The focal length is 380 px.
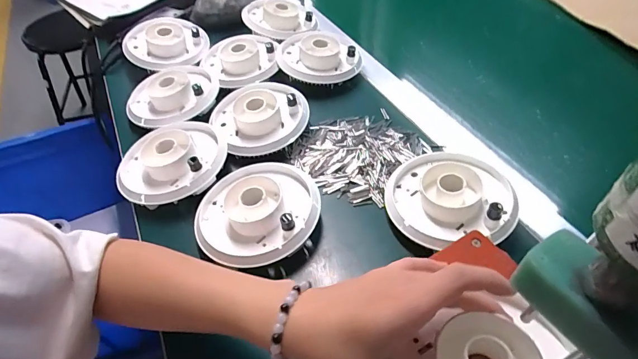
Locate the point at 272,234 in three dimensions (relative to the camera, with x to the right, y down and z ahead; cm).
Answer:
(-4.4, 5.3, 36.0)

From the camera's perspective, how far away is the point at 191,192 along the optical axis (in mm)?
395

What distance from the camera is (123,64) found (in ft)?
1.93

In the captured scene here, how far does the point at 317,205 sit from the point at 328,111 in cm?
22.1

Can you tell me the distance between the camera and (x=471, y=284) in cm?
20.7

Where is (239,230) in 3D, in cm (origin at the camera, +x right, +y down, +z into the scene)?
(-7.8, 5.0, 37.3)

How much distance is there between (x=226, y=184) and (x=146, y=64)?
0.921ft

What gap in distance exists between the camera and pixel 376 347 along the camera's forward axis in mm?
202

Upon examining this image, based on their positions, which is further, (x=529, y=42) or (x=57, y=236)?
(x=529, y=42)

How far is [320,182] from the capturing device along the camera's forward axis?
42.4 cm

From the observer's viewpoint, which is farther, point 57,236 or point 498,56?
point 498,56

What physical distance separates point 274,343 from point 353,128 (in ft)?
1.03

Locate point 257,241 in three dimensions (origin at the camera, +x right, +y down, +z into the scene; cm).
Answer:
(-5.8, 5.9, 36.0)

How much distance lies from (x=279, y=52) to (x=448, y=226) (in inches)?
14.21

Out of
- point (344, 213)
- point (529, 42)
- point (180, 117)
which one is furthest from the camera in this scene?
point (529, 42)

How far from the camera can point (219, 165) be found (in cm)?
40.9

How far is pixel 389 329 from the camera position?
201 millimetres

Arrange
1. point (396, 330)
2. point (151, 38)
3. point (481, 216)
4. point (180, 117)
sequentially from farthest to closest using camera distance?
point (151, 38) → point (180, 117) → point (481, 216) → point (396, 330)

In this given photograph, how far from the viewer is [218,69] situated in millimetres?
558

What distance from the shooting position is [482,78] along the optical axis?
1.48 meters

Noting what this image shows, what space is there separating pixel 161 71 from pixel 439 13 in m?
1.11

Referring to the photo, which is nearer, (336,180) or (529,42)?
(336,180)

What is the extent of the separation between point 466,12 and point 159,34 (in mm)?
1093
